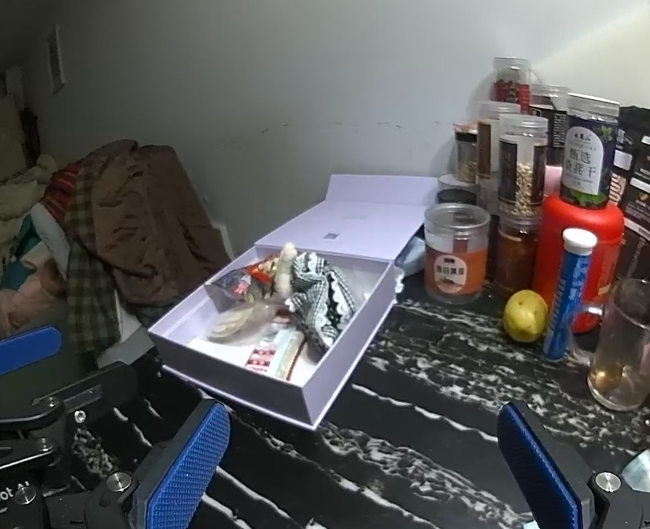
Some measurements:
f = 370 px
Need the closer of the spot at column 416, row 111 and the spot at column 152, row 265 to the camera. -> The spot at column 416, row 111
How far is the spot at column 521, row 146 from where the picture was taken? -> 36.1cm
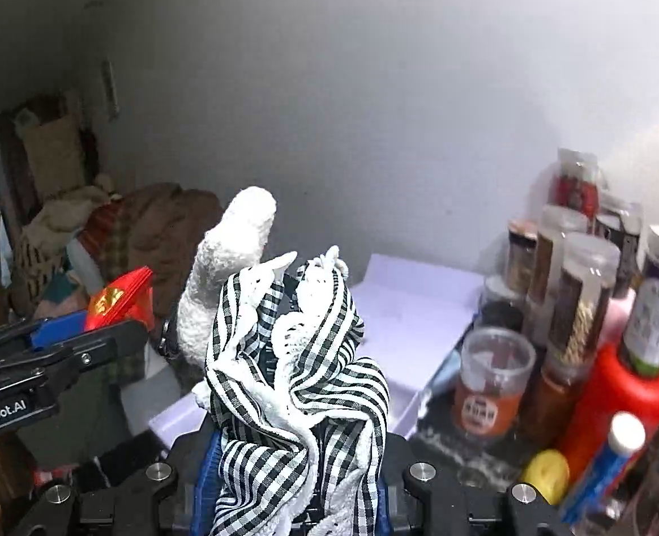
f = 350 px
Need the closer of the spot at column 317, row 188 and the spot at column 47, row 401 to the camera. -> The spot at column 47, row 401
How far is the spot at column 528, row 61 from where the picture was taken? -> 36.0cm
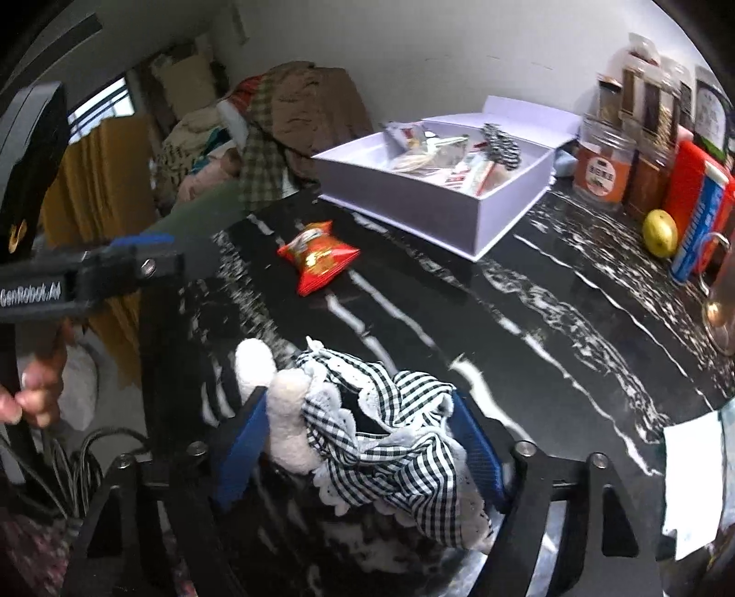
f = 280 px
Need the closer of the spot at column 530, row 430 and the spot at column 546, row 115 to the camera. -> The spot at column 530, row 430
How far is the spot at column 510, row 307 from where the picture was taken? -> 18.5cm
